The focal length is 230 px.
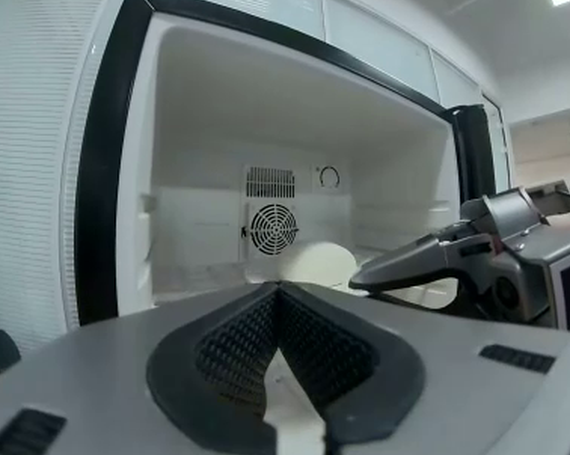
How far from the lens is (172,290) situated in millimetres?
208

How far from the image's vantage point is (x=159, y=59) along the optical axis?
103 millimetres

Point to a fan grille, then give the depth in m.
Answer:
(272, 229), 0.357 m

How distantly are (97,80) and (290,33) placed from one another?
13.1 cm

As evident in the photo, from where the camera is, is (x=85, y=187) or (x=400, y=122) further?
(x=400, y=122)

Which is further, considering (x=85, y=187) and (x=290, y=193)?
(x=290, y=193)

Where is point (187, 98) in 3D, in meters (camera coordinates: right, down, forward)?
(-0.085, -0.108, 0.165)

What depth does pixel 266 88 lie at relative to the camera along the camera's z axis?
0.540 ft

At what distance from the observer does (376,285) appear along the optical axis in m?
0.157

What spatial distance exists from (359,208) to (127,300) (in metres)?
0.391

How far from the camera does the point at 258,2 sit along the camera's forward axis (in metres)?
0.723

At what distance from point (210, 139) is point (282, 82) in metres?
0.166

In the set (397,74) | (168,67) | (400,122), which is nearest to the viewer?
(168,67)

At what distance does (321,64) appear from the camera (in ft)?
0.468

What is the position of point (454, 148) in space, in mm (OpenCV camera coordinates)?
(238, -98, 262)

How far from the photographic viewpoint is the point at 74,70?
481mm

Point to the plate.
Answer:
(323,264)

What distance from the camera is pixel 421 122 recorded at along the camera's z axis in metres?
0.242

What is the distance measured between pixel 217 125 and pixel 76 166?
2.203 feet
